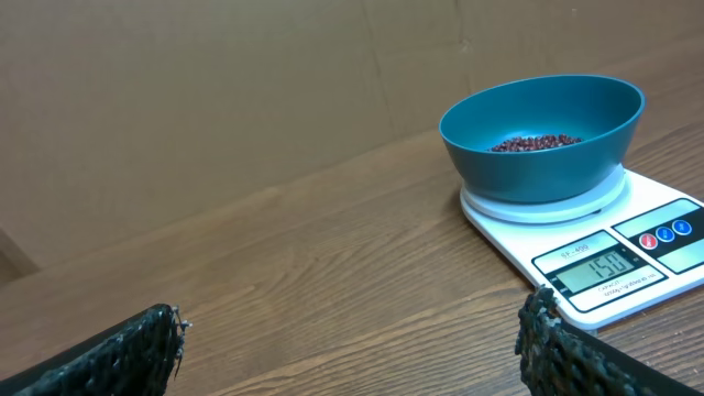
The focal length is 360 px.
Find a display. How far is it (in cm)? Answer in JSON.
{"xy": [609, 264], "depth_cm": 26.1}
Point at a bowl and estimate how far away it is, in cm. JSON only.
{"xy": [585, 106], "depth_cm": 35.6}
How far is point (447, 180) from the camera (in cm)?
46.3
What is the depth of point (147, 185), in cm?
57.9
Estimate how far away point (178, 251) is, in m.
0.52
